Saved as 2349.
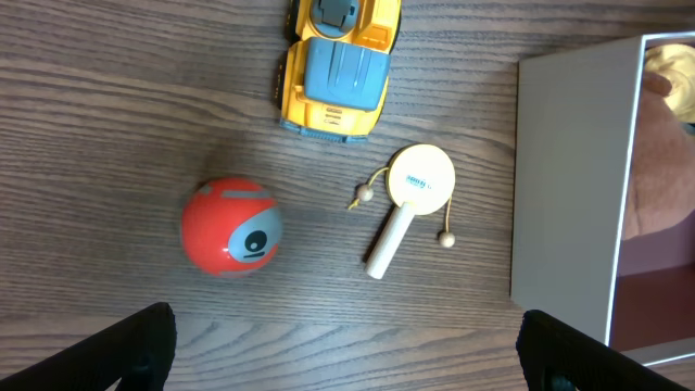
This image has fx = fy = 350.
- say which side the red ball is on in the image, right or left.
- Left
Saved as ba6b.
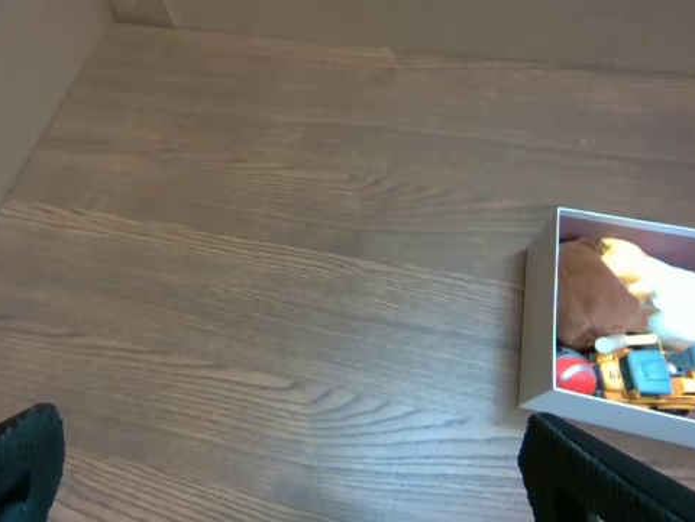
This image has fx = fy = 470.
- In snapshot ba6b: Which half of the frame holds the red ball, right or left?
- Right
